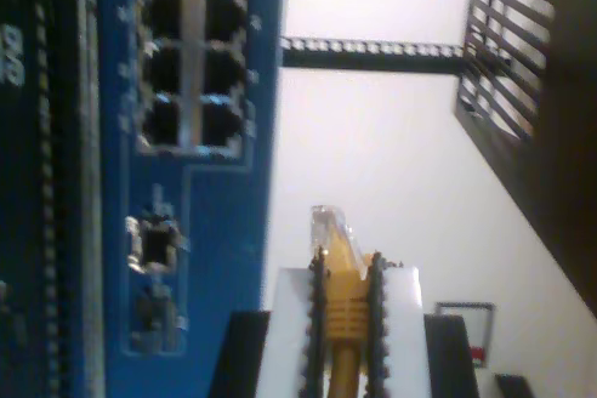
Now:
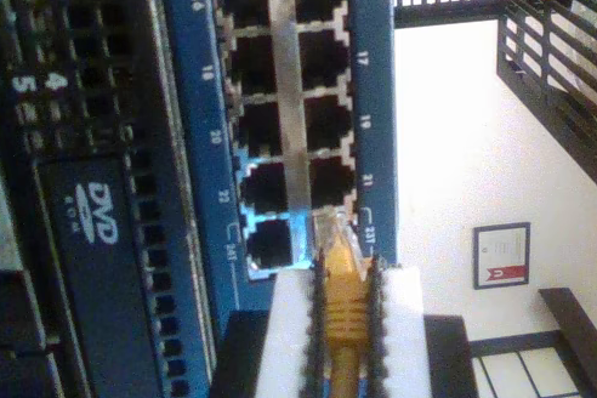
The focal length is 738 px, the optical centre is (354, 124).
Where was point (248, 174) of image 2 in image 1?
[146, 54]
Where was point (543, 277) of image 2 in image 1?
[501, 362]
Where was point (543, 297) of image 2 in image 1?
[498, 383]
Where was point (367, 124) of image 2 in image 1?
[252, 25]
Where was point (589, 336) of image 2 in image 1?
out of view
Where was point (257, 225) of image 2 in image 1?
[150, 103]
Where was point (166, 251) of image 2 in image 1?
[63, 102]
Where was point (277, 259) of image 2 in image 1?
[163, 137]
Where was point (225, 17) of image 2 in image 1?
out of view
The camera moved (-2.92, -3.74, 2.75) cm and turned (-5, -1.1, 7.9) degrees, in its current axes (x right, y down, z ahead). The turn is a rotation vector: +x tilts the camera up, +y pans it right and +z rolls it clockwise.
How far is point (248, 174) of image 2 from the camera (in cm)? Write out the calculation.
Same point in image 1: (146, 54)
Lens distortion: small
Corrected for the turn = (146, 54) rotated by (5, 1.1, -7.9) degrees = (147, 18)
Parallax in y = 18 - 174 = -156 px
Pixels from centre = 18 - 124 = -106 px
Depth = (focal length * move down - pixels from centre * move ahead) / parallax = (738 * (-3.74) - (-106) * 2.75) / (-156) = (-2760.12 - (-291.5)) / (-156) = -2468.62 / (-156) = 15.8 cm
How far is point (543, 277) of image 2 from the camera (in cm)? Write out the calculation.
Same point in image 1: (501, 362)
Lens distortion: small
Corrected for the turn = (501, 362) rotated by (5, 1.1, -7.9) degrees = (539, 271)
Parallax in y = 271 - 277 = -6 px, too small to triangulate
Depth ≈ 481.3 cm
